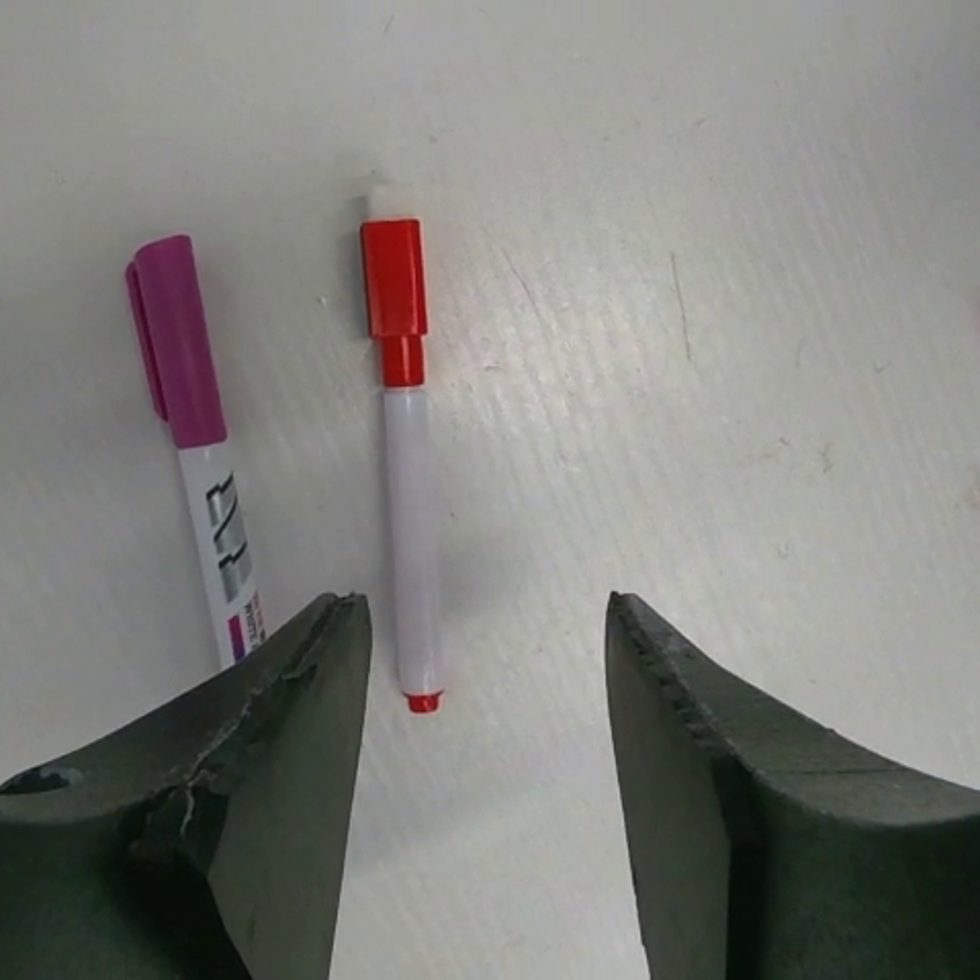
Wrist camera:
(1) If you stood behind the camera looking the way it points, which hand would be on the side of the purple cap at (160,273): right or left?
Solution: left
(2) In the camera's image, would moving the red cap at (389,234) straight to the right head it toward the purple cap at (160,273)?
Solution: no
